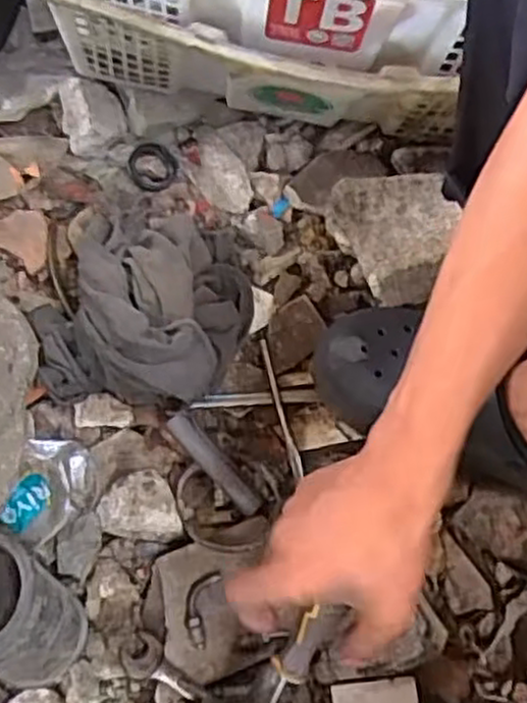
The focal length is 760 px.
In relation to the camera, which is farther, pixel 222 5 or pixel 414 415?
pixel 222 5

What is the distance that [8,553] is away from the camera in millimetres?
496

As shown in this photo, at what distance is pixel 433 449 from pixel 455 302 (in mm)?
76

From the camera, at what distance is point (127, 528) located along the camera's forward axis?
2.033 ft

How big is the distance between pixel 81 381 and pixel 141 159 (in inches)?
9.86

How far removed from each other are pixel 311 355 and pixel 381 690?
11.23 inches

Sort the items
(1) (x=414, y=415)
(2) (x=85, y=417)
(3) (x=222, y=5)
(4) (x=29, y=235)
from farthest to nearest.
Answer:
(4) (x=29, y=235) > (2) (x=85, y=417) > (3) (x=222, y=5) > (1) (x=414, y=415)

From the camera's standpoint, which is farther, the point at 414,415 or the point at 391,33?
the point at 391,33

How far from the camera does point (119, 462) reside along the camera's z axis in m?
0.650

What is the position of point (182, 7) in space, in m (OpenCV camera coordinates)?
(-0.066, -0.281, 0.599)

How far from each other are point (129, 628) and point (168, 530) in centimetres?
8.1

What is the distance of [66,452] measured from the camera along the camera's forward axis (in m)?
0.641

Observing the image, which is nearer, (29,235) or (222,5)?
(222,5)

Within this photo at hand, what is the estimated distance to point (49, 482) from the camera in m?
0.614

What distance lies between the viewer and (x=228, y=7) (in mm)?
599

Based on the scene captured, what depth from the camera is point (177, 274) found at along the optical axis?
653 millimetres

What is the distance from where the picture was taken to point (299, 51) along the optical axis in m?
0.634

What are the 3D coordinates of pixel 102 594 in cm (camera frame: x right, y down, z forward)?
(-12.2, 18.2, 57.9)

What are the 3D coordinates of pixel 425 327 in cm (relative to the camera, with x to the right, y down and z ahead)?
(8.5, -1.4, 40.4)

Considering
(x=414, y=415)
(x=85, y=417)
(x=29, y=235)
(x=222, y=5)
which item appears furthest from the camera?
(x=29, y=235)

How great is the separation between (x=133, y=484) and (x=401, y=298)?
0.922 feet

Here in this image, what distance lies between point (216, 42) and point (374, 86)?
0.431ft

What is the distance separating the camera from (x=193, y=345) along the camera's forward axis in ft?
2.052
